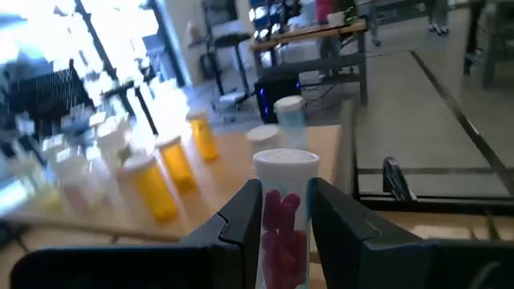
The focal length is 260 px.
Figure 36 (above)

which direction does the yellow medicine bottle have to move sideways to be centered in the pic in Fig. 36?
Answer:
right
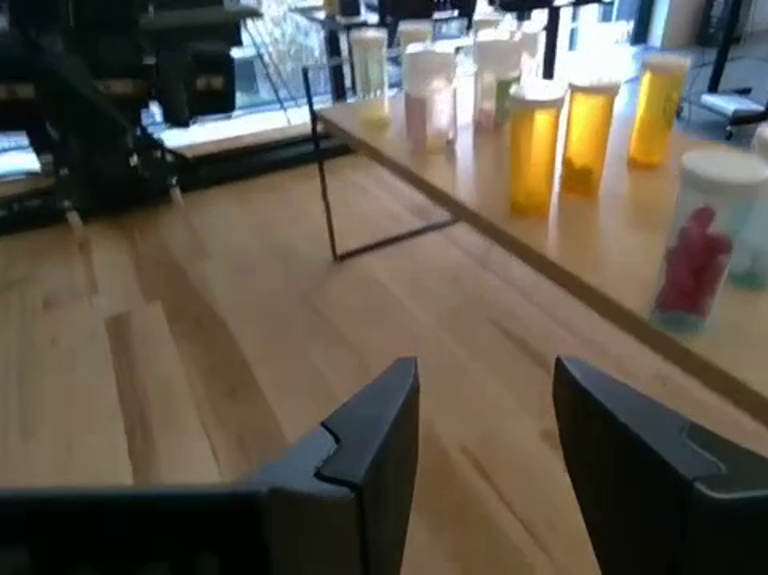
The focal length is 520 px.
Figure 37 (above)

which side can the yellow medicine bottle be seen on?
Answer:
right
